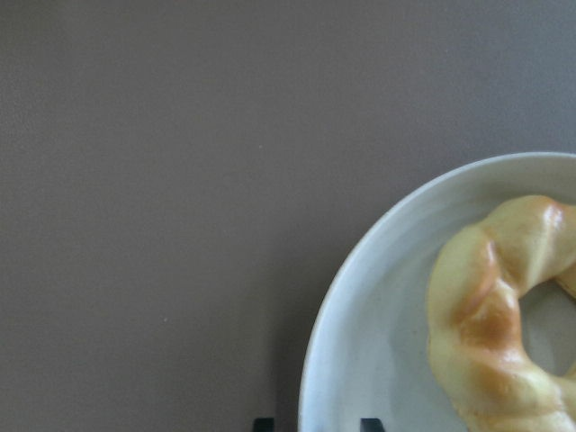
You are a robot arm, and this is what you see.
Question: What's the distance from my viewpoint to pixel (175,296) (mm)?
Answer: 170

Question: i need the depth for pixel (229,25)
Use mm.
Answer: 195

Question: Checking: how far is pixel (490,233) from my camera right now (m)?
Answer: 0.163

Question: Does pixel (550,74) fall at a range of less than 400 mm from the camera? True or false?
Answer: true

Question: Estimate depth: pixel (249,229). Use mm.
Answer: 177

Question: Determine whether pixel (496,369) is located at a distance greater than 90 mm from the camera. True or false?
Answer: true

